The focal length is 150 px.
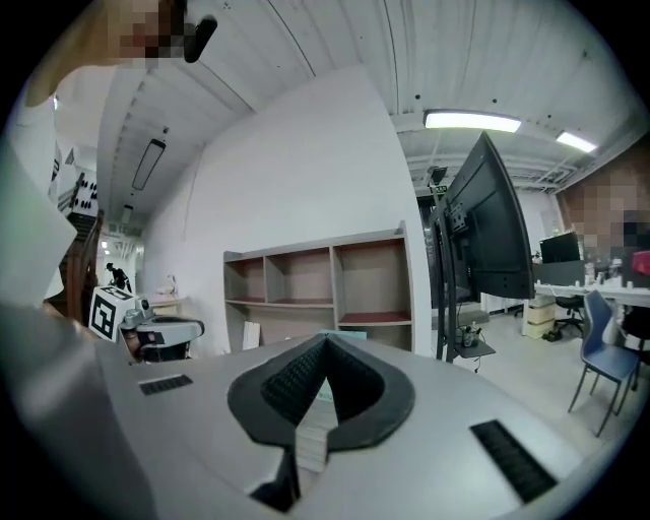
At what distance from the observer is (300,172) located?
774 mm

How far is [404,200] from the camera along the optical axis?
584 mm

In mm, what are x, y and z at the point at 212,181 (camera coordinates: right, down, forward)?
(-1042, -712, 1134)

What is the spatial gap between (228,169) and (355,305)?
141.5 cm

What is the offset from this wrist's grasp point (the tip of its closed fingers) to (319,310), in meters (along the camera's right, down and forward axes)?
(-0.023, 0.183, 0.571)

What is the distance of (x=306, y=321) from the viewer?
69.7 cm

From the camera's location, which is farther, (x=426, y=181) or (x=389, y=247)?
(x=426, y=181)

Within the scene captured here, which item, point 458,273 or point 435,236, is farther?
point 435,236

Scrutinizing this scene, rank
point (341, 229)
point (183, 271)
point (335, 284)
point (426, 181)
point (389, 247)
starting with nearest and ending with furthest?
1. point (335, 284)
2. point (389, 247)
3. point (341, 229)
4. point (183, 271)
5. point (426, 181)

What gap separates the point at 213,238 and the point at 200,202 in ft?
1.741

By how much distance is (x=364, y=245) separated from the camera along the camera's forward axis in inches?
21.95

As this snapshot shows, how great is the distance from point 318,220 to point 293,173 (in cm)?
35.1

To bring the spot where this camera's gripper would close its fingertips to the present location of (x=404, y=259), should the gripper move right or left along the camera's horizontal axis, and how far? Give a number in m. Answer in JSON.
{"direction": "right", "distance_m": 0.288}

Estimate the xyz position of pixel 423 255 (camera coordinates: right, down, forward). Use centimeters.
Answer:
(38.1, -1.2, 54.4)

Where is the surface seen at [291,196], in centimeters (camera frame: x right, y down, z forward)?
(-18.2, -33.2, 77.6)

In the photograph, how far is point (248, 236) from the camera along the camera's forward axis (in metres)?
0.868

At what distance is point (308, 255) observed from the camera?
71.5 cm

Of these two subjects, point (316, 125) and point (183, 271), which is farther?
point (183, 271)

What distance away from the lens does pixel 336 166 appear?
2.304 ft

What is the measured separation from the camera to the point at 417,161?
190.6 cm

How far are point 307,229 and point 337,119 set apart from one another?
0.712 meters

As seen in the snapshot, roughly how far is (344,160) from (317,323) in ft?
2.632

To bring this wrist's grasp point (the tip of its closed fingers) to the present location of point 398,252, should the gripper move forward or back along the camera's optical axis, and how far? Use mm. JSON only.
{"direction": "forward", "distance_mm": 470}

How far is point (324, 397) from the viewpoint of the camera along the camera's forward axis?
0.426 meters

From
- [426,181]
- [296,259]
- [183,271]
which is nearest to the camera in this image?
[296,259]

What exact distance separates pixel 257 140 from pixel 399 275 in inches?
52.77

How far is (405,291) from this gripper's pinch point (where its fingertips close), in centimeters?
51.9
